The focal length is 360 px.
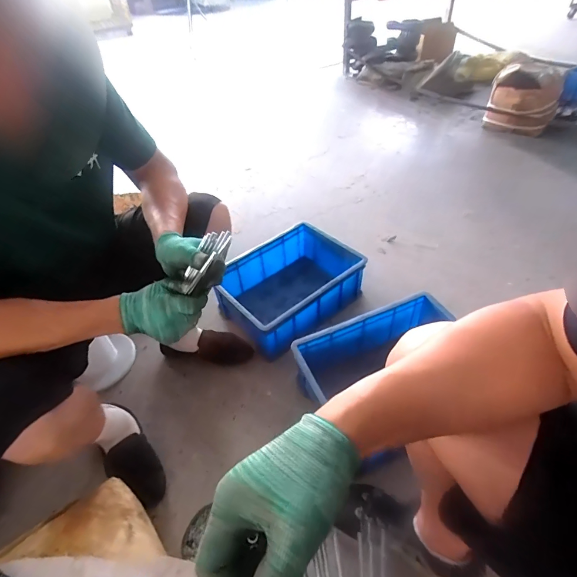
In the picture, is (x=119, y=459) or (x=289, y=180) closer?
(x=119, y=459)

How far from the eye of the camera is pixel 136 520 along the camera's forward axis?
682mm

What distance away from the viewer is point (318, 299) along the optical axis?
1000mm

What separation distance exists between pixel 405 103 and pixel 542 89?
2.448 feet

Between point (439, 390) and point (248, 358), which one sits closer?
point (439, 390)

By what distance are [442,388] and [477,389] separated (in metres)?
0.037

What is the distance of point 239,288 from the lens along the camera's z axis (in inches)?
45.78

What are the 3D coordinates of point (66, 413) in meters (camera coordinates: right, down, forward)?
(-0.337, 0.190, 0.544)

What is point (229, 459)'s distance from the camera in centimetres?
78.5

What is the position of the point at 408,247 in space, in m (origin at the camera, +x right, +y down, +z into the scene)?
(0.438, -0.149, 1.309)

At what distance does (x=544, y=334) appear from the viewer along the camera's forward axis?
1.037 ft

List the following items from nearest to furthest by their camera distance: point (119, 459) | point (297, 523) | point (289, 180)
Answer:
point (297, 523)
point (119, 459)
point (289, 180)

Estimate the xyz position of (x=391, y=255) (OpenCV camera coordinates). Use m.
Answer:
(0.370, -0.119, 1.284)

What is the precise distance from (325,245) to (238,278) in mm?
327

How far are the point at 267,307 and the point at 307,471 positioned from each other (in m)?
0.933

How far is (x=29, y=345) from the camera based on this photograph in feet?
1.656

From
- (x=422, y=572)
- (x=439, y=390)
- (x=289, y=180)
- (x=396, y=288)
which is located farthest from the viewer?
(x=289, y=180)

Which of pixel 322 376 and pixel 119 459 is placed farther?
pixel 322 376

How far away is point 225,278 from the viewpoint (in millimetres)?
1125

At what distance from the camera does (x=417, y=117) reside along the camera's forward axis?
223.9 cm

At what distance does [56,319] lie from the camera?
0.527 m

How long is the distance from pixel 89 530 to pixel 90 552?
33mm

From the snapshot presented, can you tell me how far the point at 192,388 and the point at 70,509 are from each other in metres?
0.340
